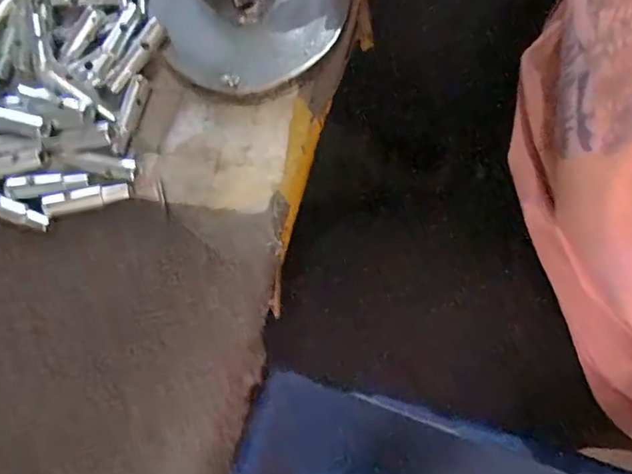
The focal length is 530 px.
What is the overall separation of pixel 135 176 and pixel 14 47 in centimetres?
13.0

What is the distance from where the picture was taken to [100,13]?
1.071 feet

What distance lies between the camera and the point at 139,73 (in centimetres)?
32.5

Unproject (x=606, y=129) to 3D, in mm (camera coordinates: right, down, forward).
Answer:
(152, -57, 267)

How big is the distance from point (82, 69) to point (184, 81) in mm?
67

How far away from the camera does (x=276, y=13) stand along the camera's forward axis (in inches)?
12.78

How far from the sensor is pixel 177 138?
322mm

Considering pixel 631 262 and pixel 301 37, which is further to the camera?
pixel 301 37

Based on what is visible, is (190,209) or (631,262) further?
(190,209)

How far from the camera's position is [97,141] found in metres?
0.319

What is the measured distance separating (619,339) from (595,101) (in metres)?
0.156

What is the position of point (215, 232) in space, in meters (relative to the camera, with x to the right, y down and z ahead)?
(-0.059, -0.004, 0.314)

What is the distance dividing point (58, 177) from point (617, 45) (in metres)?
0.322

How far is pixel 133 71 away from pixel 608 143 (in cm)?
27.7

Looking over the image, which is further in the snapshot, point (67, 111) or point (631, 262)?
point (67, 111)

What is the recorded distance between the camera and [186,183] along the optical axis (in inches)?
12.49

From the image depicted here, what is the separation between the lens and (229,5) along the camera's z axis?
12.62 inches

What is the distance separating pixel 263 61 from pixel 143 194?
108mm

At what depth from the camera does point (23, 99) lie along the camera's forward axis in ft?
1.063

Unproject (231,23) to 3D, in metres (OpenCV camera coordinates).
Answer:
(-0.053, -0.134, 0.323)

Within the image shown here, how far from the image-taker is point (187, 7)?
32.4cm
